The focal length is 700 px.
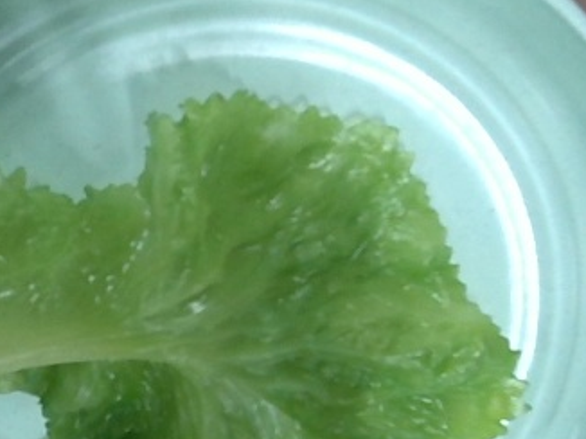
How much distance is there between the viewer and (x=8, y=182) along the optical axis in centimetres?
13.2

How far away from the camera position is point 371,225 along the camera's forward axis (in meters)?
0.156

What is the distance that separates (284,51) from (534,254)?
77mm

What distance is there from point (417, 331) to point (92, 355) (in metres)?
0.072

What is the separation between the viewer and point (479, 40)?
145 mm

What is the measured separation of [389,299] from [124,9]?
3.26 inches

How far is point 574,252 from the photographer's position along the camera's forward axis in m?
0.168

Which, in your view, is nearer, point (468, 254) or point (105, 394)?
point (105, 394)

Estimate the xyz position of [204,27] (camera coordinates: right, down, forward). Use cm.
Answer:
(-1.8, -3.8, 13.9)

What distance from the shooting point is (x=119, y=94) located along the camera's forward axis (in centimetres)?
13.9

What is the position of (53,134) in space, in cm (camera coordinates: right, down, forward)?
(-4.8, -1.7, 13.7)

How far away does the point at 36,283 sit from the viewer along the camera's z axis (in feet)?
0.430

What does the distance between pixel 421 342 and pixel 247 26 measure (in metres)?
0.079

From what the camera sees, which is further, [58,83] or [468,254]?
[468,254]

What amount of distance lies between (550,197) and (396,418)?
6.2 centimetres

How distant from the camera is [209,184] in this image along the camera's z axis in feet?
0.469

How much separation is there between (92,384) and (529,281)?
0.344 ft

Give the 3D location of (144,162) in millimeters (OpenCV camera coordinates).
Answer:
(-31, -12, 143)

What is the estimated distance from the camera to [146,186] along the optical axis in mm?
141

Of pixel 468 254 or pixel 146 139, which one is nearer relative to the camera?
pixel 146 139

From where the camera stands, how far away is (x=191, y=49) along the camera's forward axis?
140 mm
